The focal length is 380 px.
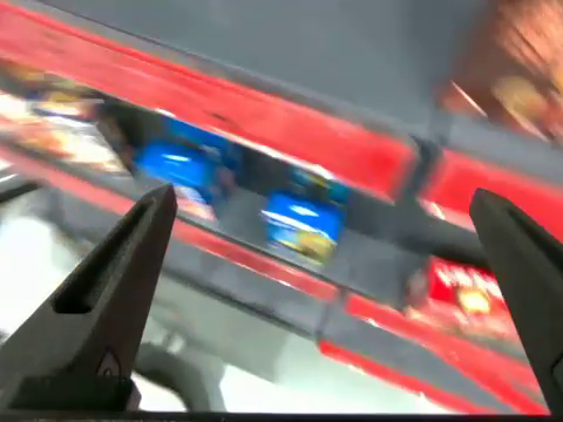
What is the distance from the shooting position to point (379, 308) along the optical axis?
59.4 cm

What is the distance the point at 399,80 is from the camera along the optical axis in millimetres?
245

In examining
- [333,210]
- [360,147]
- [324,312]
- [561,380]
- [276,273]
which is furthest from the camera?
[324,312]

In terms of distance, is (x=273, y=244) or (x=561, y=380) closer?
(x=561, y=380)

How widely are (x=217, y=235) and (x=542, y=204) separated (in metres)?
0.49

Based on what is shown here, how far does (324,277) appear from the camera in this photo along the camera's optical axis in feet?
2.01

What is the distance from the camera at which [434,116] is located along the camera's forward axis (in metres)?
0.24

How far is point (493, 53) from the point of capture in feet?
0.64

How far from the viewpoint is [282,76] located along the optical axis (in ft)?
0.81

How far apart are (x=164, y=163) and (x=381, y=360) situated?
661 mm

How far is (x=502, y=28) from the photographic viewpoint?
0.18 m

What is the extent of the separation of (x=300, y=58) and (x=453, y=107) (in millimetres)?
103

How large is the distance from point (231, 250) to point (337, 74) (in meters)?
0.43

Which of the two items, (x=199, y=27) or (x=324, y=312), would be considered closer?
(x=199, y=27)

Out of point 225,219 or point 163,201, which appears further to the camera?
point 225,219

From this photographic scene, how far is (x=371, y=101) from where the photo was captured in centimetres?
24.0

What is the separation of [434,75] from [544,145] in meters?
0.08

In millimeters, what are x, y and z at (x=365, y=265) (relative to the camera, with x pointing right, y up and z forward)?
(137, -89, 617)

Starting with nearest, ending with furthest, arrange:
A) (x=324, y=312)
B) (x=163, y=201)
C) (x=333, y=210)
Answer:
(x=163, y=201) < (x=333, y=210) < (x=324, y=312)

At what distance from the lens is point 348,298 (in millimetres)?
610

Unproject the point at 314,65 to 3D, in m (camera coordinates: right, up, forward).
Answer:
(0.022, 0.096, 0.250)

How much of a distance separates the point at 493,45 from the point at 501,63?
0.045 ft

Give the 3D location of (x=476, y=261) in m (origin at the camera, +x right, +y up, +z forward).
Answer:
(0.318, -0.083, 0.607)
